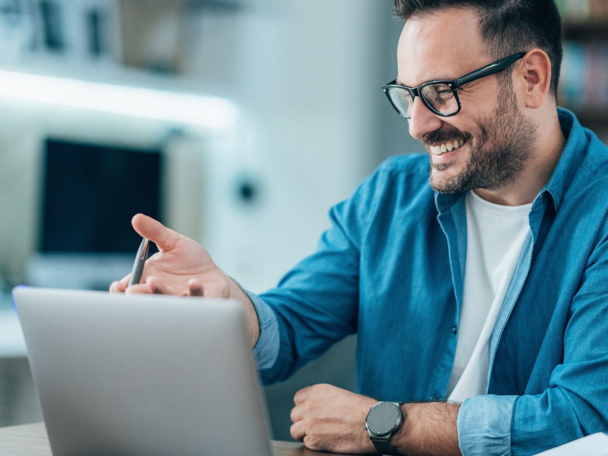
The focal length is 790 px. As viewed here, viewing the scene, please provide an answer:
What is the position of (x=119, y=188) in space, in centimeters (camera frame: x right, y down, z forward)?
(-76, -16, 327)

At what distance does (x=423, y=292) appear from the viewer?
1.40 meters

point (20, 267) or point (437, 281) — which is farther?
point (20, 267)

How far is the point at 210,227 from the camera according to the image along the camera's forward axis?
11.9 feet

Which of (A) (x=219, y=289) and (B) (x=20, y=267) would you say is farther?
(B) (x=20, y=267)

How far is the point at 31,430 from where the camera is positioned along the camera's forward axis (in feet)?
3.69

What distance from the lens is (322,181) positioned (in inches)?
142

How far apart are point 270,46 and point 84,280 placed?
130cm

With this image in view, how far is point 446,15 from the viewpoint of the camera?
1.33m

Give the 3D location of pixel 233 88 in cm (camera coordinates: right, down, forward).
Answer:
(-30, -60, 341)

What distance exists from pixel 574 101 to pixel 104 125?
2.01m

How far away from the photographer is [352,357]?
1412 millimetres

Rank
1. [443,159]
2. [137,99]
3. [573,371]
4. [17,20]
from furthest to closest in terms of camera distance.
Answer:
[137,99], [17,20], [443,159], [573,371]

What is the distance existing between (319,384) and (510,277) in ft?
1.36

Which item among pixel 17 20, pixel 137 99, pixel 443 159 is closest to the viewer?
pixel 443 159

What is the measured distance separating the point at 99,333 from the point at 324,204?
285cm

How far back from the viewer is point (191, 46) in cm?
342

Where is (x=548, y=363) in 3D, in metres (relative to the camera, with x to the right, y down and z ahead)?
(0.37, 0.21, 1.19)

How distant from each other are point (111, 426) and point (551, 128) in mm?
950

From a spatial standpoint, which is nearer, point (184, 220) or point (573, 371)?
point (573, 371)

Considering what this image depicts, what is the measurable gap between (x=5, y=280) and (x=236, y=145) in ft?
4.00

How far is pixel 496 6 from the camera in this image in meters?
1.33

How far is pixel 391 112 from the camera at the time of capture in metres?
3.87
